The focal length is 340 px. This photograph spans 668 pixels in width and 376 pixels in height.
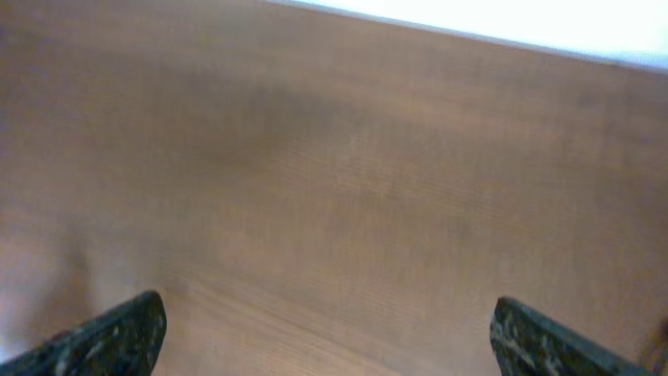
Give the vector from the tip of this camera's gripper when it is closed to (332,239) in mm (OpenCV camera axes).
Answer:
(2, 20, 259)

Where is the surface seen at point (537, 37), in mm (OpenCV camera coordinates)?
(257, -188, 419)

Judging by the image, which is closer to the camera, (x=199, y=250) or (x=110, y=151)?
(x=199, y=250)

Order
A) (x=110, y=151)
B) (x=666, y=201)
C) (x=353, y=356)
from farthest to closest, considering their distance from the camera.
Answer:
1. (x=110, y=151)
2. (x=666, y=201)
3. (x=353, y=356)

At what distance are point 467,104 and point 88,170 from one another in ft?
1.515

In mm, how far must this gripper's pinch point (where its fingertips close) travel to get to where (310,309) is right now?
251

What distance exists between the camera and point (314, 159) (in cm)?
39.0

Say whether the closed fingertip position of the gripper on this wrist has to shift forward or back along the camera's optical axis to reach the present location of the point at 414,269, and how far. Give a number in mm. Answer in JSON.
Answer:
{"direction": "forward", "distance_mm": 242}

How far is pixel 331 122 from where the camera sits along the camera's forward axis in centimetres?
40.5

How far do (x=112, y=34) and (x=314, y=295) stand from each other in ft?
1.540

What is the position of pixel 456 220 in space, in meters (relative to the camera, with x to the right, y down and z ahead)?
(0.130, 0.035, 0.351)

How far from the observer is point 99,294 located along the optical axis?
0.352 m

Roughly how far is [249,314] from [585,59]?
0.489 metres

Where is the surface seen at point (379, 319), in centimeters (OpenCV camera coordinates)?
(4.6, 12.5, 32.3)

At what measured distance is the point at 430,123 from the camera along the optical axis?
39.5cm

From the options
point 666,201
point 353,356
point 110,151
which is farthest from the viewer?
point 110,151

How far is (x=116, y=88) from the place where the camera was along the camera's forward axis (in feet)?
1.477

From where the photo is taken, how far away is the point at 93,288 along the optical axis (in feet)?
1.162

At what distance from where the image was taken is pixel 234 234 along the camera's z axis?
364 mm

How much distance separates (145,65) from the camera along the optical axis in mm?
461

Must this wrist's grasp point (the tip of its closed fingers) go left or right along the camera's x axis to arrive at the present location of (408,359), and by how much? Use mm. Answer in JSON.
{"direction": "right", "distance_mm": 71}

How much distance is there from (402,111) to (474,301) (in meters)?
0.221

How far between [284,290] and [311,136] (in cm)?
17.7

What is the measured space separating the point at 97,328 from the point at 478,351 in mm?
322

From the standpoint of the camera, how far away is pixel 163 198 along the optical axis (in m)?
0.386

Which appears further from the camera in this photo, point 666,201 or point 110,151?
point 110,151
